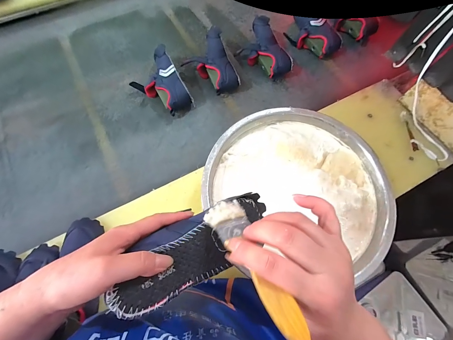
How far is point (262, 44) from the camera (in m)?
0.64
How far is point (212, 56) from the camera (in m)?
0.60
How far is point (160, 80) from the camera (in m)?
0.57
